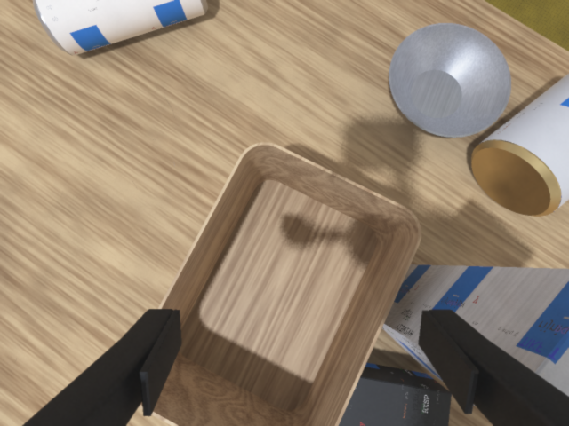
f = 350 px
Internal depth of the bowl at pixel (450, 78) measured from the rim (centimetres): 2.6 cm
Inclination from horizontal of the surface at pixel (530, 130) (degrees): 42 degrees
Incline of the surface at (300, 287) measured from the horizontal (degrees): 0 degrees
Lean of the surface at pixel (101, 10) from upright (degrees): 46 degrees
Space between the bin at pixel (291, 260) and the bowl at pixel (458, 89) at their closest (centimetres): 8.6 cm
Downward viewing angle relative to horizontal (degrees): 82 degrees
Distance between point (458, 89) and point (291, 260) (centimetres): 22.0 cm
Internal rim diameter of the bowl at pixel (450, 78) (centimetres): 10.0 cm
